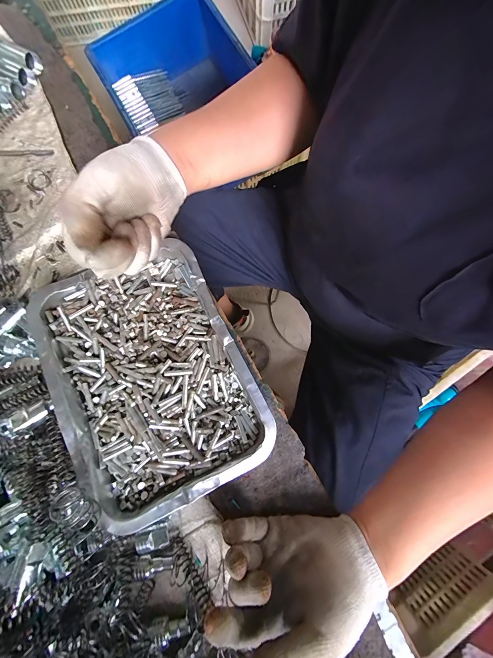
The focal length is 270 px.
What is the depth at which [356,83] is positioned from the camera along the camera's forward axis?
200 millimetres

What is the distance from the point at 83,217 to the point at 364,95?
0.214 meters

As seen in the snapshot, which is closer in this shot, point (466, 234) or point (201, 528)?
point (466, 234)

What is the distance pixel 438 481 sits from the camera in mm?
248

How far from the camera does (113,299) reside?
28.8 centimetres

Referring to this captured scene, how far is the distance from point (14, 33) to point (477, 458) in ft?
2.423

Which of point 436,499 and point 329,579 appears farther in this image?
point 436,499

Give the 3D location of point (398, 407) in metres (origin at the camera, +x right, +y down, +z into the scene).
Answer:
(0.220, 0.113, 0.393)

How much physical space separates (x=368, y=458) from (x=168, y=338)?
0.310 m

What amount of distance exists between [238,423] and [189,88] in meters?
0.860

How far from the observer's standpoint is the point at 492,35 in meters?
0.136

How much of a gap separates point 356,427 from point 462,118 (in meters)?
0.344

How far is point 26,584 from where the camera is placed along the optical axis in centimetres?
21.6

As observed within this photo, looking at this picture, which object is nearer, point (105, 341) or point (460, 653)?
point (105, 341)

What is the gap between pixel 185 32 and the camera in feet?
2.150

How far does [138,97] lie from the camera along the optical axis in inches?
26.09

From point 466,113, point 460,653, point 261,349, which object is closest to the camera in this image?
point 466,113

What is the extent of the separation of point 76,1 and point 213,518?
5.796 feet

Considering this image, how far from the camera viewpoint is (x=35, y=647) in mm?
215

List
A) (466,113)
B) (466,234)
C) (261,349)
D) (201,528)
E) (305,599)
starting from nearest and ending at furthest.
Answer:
(466,113) → (466,234) → (305,599) → (201,528) → (261,349)

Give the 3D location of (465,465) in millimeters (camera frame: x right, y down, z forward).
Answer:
(200, 124, 247)

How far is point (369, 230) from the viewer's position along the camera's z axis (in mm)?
223

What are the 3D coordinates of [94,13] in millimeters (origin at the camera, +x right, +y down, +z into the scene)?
(-608, -1265, 1087)
